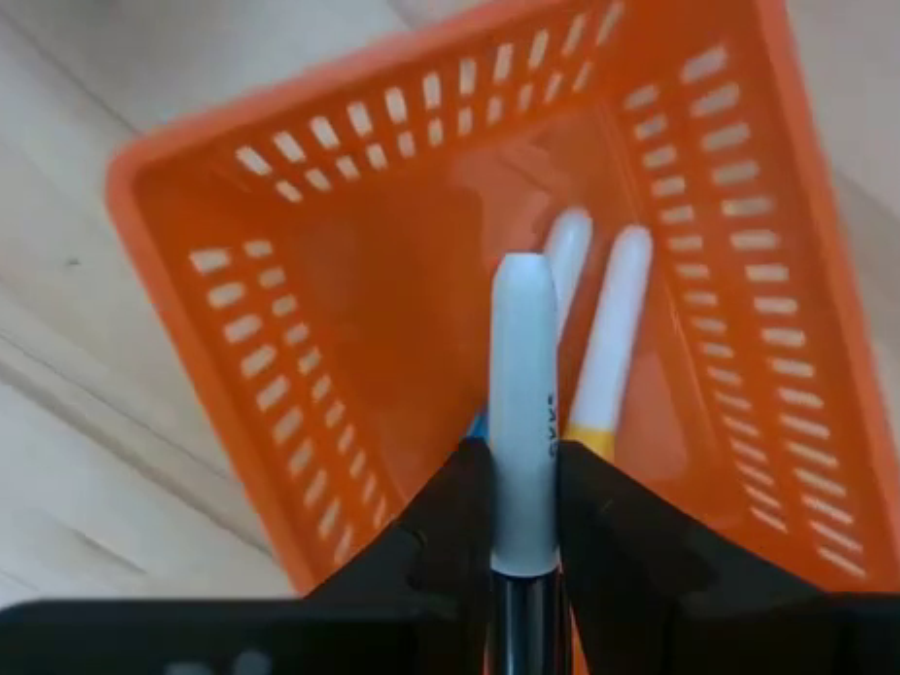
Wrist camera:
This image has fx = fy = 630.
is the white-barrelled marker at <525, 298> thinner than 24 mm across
yes
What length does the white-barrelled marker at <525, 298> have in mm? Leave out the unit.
50
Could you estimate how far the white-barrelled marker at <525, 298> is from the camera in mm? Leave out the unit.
102
